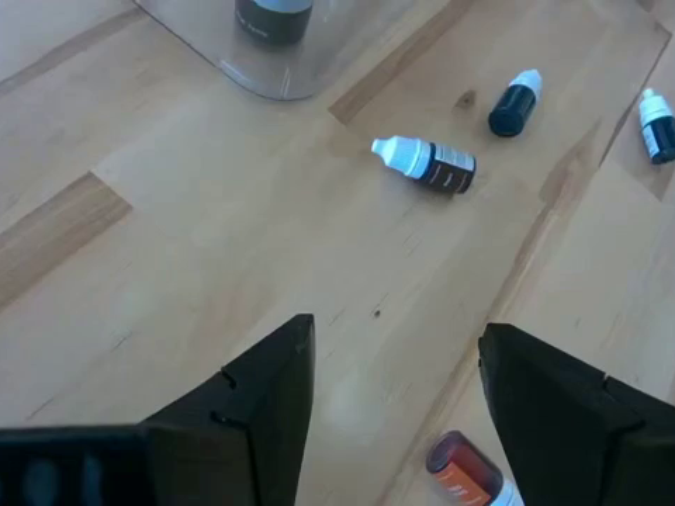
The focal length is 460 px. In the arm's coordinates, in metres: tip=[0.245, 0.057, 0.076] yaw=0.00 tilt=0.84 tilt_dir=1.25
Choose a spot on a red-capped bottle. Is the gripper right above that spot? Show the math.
Red-capped bottle: at (461, 471)
Going straight down, the gripper lands at: (322, 386)
Gap right in the picture ≈ 0.049 m
Gap up in the picture ≈ -0.030 m
Picture right, in the arm's axes = (cos(yaw), sin(yaw)) = (cos(0.00), sin(0.00)) = (1.000, 0.000)
Picture up, in the arm's axes = (-sin(yaw), cos(yaw)) = (0.000, 1.000)
Move = gap right · picture right + gap up · picture up = 0.049 · (1.000, 0.000) + (-0.030) · (0.000, 1.000) = (0.049, -0.030) m
New position = tip + move = (0.245, 0.057) + (0.049, -0.030) = (0.294, 0.027) m
Distance to move = √(0.049² + (-0.030)²) = 0.057 m
Lined up (within 0.02 m)? 0.057 ≥ 0.02, so no
